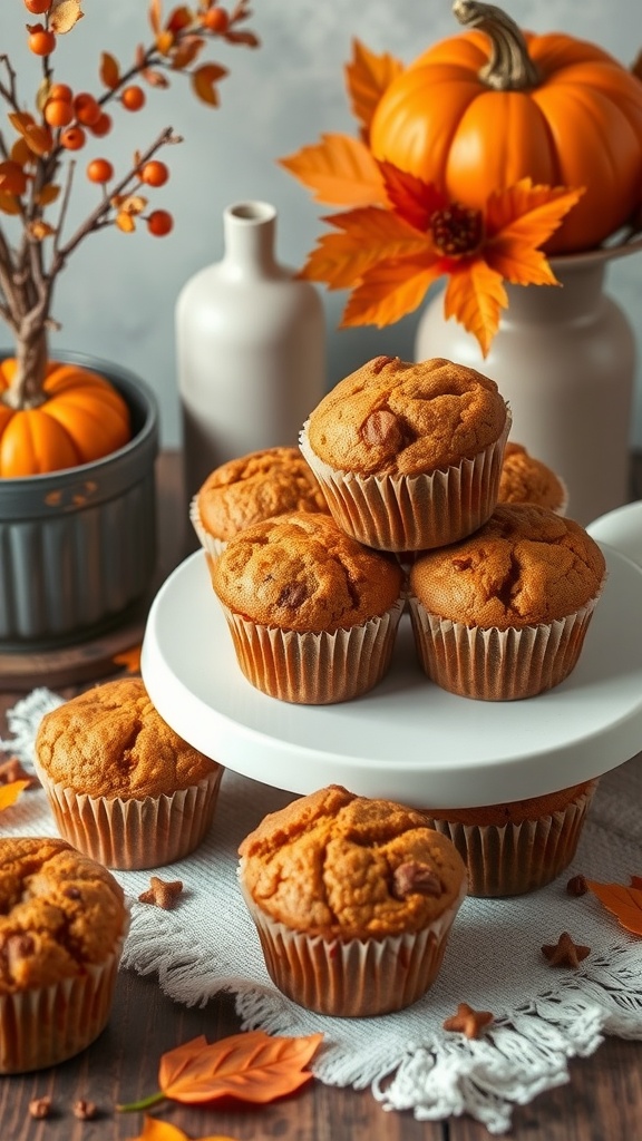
For the log: distance between the pumpkin spice muffin at pixel x=351, y=901 and the paper muffin liner at pixel x=352, y=964? A rough figure will do. Straight line: 23 millimetres.
More than 300 millimetres between the camera and the paper muffin liner at pixel x=352, y=964? Answer yes or no. yes
The orange maple leaf at pixel x=234, y=1070 to the tall white vase at pixel x=246, y=348, how far? A rough figure will do. About 370 millimetres.
If you measured from the camera, would the tall white vase at pixel x=246, y=348 or the orange maple leaf at pixel x=234, y=1070 be closer? That would be the orange maple leaf.
What's the distance from my viewpoint to the fall leaf decoration at pixel x=418, y=226? A rough figure will do. Around 930 millimetres.
Length of the straight line joining pixel x=496, y=260 and the fall leaf decoration at pixel x=418, y=226? A rough figure will do. It comes to 36 millimetres.
Along the optical axis, what's the offset from the pumpkin spice muffin at pixel x=351, y=901 to pixel x=496, y=260? A rough figure will do. My estimate is 203 millimetres.
